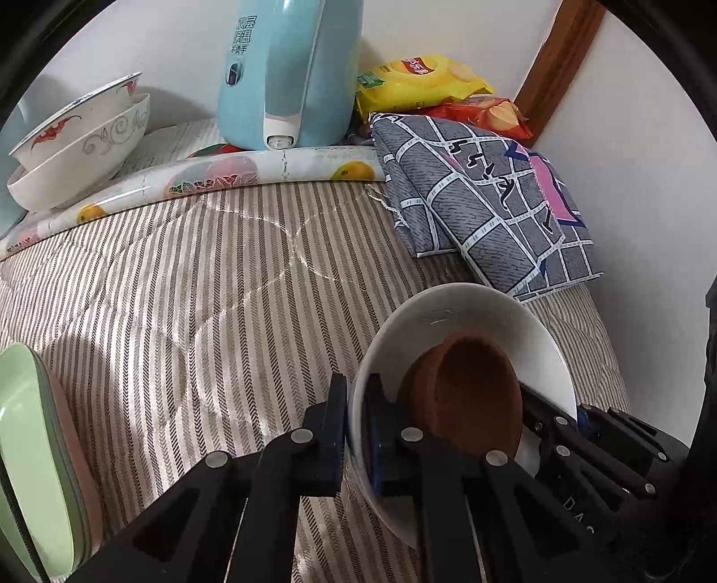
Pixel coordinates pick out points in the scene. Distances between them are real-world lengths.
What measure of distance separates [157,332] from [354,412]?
13.1cm

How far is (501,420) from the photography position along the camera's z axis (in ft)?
0.38

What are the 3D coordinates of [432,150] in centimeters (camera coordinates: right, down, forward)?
(5.8, -11.9, 17.3)

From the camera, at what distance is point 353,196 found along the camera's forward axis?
0.23m

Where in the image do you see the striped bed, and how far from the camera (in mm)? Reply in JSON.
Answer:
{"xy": [202, 278], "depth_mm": 160}

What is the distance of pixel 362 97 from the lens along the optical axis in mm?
237

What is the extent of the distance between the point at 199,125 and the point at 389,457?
396 millimetres

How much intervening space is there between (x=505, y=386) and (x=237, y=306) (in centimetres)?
15.8

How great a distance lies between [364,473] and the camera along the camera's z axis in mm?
79

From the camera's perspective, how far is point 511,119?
217 mm

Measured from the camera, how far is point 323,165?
20.7cm

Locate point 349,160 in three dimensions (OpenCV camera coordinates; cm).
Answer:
(-0.4, -12.9, 21.1)

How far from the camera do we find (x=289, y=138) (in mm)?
204

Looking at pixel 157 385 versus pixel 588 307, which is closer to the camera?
pixel 157 385

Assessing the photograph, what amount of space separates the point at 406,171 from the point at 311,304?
0.12 m

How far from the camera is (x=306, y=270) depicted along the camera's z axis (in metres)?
0.18

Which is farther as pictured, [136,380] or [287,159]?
[287,159]
